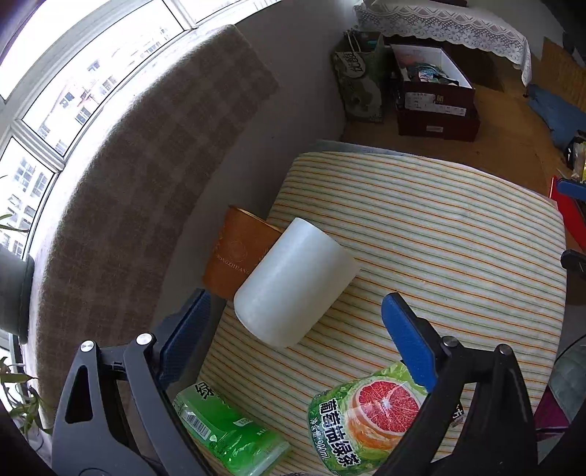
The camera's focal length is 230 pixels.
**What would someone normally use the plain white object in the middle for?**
It looks like a cup, which is normally used for holding drinks.

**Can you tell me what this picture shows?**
A robot gripper hovers over a striped surface with a white cup, a brown cup and two colourful green packages, next to a window in a room with boxes in the background.

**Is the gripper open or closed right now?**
It is open.

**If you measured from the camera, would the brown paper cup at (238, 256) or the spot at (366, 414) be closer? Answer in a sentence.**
The spot at (366, 414) is the nearer one.

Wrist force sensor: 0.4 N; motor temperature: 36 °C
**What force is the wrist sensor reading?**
The wrist force sensor reads 0.4 N.

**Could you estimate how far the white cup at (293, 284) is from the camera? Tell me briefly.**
Somewhere near 6.3 inches.

